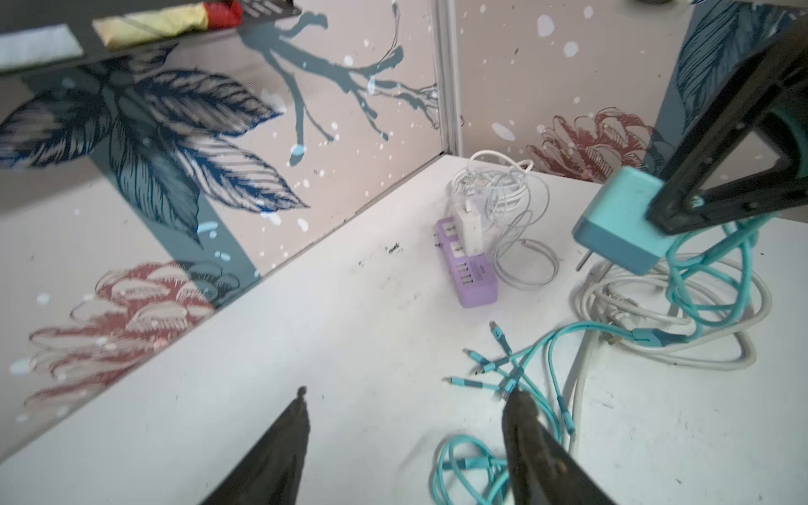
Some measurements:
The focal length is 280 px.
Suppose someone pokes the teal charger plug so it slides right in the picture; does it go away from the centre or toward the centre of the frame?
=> away from the centre
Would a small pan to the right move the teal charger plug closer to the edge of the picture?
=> no
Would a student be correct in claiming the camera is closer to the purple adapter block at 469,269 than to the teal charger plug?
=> no
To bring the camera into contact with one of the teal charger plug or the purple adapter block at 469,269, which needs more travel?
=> the purple adapter block
